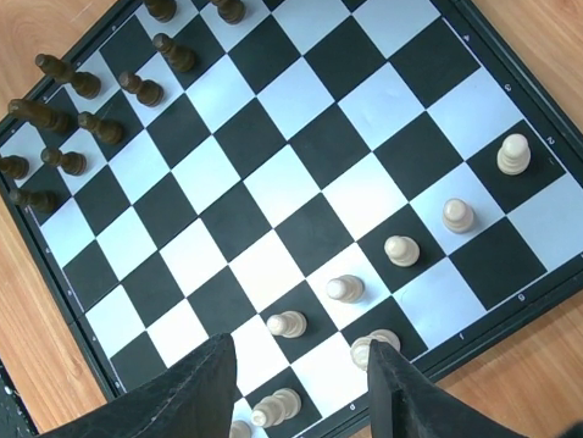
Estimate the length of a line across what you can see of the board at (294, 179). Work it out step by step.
Actual size ≈ 31.5 cm
Endpoints: (67, 322), (506, 47)
Size in pixels = √((506 - 67)² + (322 - 47)²) = 518 px
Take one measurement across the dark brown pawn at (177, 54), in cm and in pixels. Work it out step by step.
Actual size ≈ 2.7 cm
Endpoints: (157, 34), (190, 67)
Size in pixels = √((190 - 157)² + (67 - 34)²) = 47 px
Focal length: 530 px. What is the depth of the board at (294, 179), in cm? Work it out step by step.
Distance = focal length · actual size / size in pixels = 530 · 31.5 / 518 = 32.2 cm
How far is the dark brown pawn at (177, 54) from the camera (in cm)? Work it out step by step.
Distance = focal length · actual size / size in pixels = 530 · 2.7 / 47 = 30.4 cm
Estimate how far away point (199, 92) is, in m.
0.324
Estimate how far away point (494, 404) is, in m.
0.285
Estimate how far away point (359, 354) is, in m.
0.254
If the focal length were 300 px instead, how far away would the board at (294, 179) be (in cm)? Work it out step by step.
Distance = focal length · actual size / size in pixels = 300 · 31.5 / 518 = 18.2 cm
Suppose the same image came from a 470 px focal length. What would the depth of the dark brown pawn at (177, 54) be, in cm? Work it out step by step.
Distance = focal length · actual size / size in pixels = 470 · 2.7 / 47 = 27.0 cm
